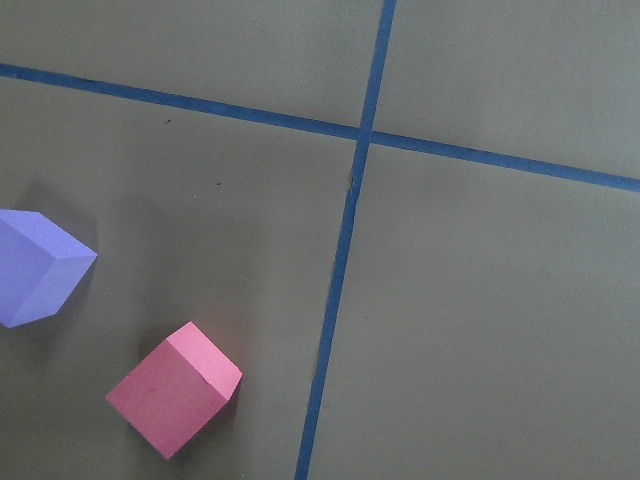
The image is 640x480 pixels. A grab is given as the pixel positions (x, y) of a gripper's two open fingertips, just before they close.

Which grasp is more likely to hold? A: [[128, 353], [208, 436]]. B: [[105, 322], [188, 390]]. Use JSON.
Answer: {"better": "A", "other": "finger_hits_object"}

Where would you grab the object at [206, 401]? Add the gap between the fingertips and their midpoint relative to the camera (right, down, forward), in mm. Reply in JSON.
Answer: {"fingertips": [[138, 349], [217, 422]], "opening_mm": 81, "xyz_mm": [-108, 112, 349]}

